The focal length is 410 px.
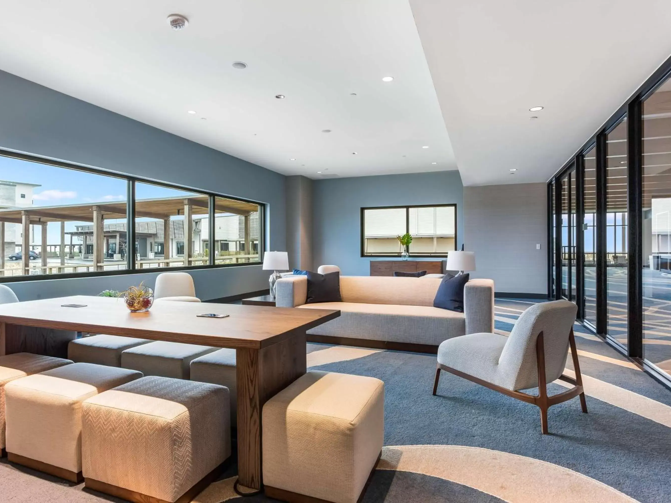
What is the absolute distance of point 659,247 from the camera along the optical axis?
3.22m

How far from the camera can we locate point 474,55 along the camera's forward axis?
9.80 ft

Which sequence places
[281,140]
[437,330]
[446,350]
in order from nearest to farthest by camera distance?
[446,350], [437,330], [281,140]

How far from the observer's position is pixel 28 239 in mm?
4484

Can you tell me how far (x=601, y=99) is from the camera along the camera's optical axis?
3829 millimetres

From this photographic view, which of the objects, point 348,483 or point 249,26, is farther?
point 249,26

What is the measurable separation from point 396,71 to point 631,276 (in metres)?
2.86

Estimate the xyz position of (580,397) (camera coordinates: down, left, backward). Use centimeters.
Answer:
(90, -151, -260)

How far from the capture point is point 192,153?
667 cm

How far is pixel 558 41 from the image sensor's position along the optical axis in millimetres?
2785

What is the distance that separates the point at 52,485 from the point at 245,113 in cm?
450

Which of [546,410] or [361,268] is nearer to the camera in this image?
[546,410]

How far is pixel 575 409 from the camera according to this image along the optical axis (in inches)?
104

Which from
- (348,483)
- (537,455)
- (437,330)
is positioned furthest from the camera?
(437,330)

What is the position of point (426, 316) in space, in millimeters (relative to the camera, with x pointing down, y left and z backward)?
(628, -875, -3994)

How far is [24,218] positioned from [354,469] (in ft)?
15.5

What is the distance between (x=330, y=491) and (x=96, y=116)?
204 inches

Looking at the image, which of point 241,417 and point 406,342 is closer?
point 241,417

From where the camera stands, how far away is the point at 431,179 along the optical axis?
9495 millimetres

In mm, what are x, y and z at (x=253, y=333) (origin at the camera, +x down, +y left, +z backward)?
(336, 338, -1666)

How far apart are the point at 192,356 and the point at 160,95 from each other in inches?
136

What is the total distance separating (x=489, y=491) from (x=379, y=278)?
3282mm

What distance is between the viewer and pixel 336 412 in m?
1.57
